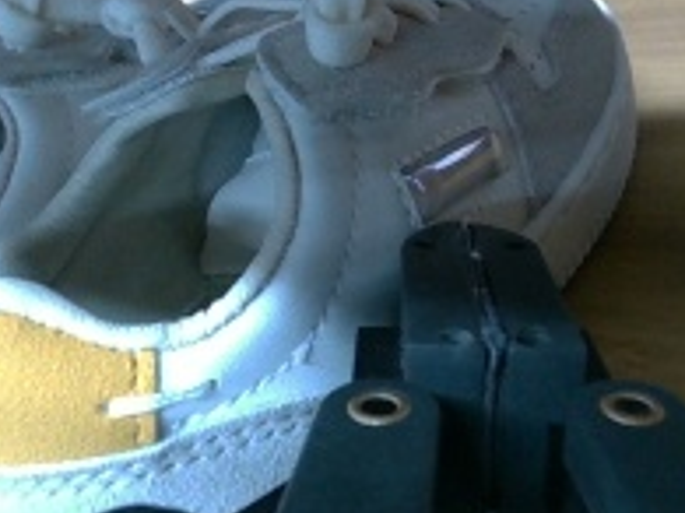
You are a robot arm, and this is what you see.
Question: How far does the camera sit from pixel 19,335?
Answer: 10.7 centimetres

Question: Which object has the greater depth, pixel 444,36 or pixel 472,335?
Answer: pixel 444,36

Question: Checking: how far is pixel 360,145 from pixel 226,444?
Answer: 4.1 centimetres

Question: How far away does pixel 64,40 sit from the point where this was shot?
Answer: 13.7 centimetres

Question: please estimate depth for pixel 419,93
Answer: 11.2 centimetres

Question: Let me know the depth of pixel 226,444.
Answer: 9.2 centimetres

